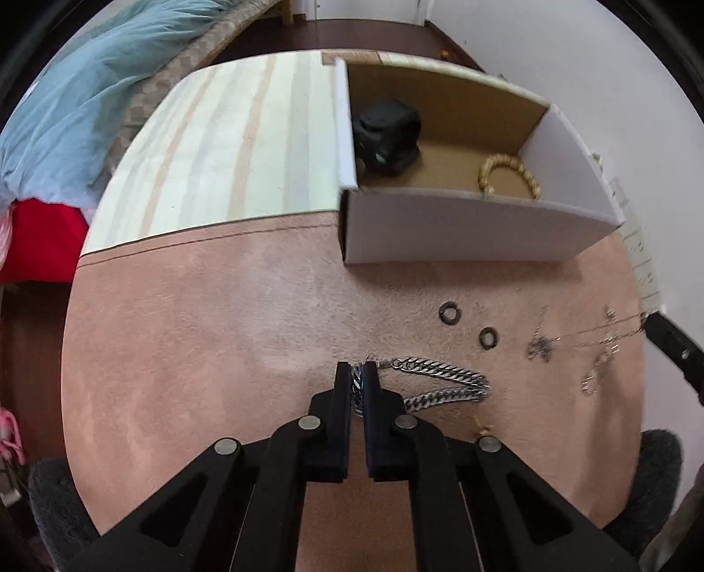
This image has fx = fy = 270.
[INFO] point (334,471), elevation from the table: 0.069 meters
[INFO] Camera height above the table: 0.146 meters
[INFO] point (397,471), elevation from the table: 0.069 meters
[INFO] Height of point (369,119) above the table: 0.056 meters
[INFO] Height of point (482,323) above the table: 0.000 meters
